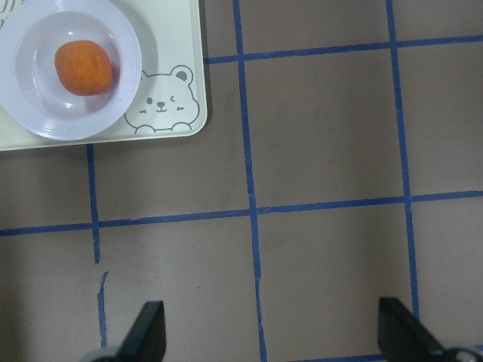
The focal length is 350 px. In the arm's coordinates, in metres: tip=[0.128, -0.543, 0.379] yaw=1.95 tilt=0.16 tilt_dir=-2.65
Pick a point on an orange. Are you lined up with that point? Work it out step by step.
Orange: pixel (83, 63)
Where the gripper would land: (256, 234)
Offset right in the image ≈ -0.232 m
Offset up in the image ≈ 0.240 m
Image right, in the arm's axes = (cos(yaw), sin(yaw)) = (cos(1.95), sin(1.95)) = (-0.370, 0.929)
Image up, in the arm's axes = (-sin(yaw), cos(yaw)) = (-0.929, -0.370)
Move = offset right · image right + offset up · image up = -0.232 · (-0.370, 0.929) + 0.240 · (-0.929, -0.370) = (-0.137, -0.304) m
New position = tip + move = (0.128, -0.543) + (-0.137, -0.304) = (-0.009, -0.847) m
Distance to move = √((-0.137)² + (-0.304)²) = 0.333 m
Lined up (within 0.02 m)? 0.333 ≥ 0.02, so no
